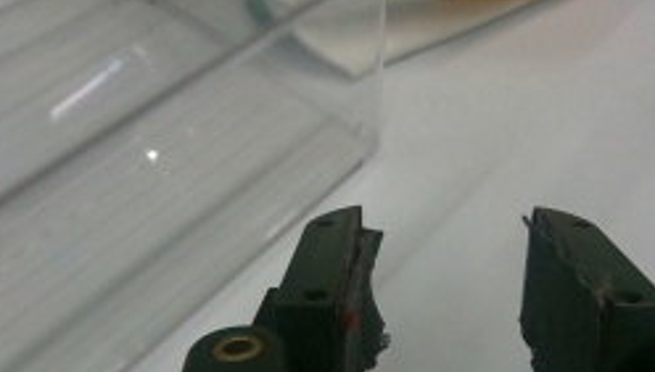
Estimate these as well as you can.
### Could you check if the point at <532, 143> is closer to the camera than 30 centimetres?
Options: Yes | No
Yes

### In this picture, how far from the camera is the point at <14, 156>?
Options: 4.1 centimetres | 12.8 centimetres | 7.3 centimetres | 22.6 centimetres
22.6 centimetres

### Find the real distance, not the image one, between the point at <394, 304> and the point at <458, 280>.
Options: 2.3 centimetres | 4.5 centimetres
2.3 centimetres

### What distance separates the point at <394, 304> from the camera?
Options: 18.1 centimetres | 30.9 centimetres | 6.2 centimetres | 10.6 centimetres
18.1 centimetres

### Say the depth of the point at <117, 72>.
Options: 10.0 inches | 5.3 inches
10.0 inches

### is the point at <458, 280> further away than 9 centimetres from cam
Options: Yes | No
Yes

